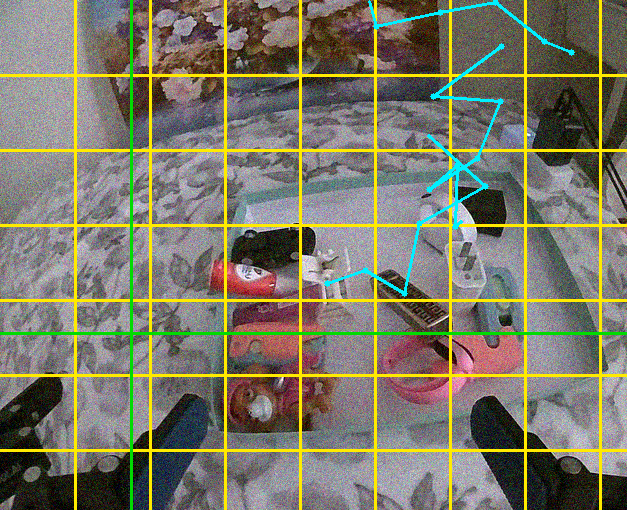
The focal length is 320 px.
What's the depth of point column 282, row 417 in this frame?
19.1cm
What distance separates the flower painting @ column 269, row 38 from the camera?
43.3cm
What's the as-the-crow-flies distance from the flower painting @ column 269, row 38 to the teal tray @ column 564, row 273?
52.1cm
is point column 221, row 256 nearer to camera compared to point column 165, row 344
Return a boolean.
false
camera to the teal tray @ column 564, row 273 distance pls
21.6cm
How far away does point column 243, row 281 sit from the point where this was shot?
24.0cm
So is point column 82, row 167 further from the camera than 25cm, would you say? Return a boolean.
true
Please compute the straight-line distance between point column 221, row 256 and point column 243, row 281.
9.3cm
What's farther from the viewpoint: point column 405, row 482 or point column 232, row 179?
point column 232, row 179
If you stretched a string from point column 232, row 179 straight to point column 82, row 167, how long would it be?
54.5cm
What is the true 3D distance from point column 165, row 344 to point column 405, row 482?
23.2cm
